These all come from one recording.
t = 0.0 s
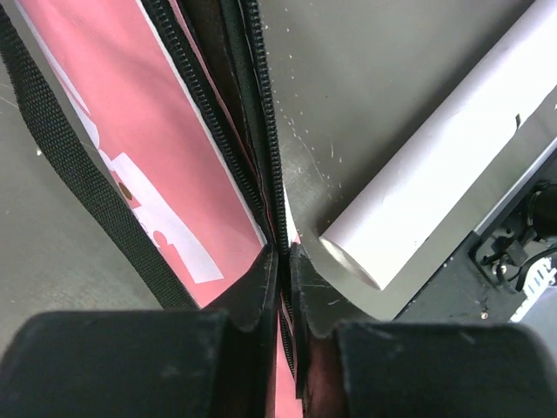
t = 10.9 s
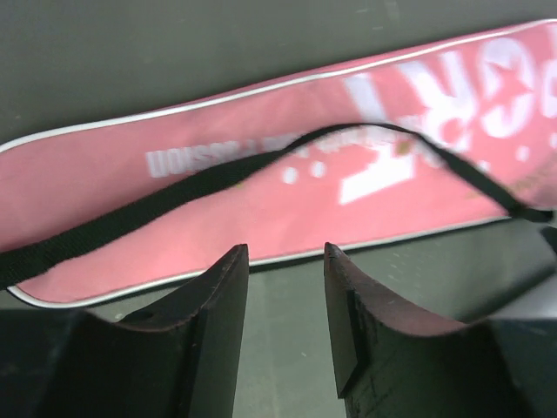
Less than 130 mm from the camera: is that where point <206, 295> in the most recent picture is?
yes
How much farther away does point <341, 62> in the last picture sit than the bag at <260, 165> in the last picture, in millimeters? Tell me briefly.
Around 39 mm deeper.
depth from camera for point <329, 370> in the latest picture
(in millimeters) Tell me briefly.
Depth: 336 mm.
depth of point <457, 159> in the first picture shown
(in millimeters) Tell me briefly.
Roughly 271 mm.
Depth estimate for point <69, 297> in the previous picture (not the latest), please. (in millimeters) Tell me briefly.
250 mm.
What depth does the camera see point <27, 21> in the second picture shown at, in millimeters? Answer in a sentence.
I'd estimate 184 mm.
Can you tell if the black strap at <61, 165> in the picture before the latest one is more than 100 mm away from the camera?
yes
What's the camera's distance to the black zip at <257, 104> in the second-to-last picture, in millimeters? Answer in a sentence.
The depth is 107 mm.
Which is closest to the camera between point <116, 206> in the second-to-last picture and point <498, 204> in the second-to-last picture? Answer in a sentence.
Point <116, 206> in the second-to-last picture is closer to the camera.
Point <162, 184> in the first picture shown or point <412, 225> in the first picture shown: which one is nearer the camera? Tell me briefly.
point <162, 184> in the first picture shown
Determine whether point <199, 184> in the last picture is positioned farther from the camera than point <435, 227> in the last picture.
no
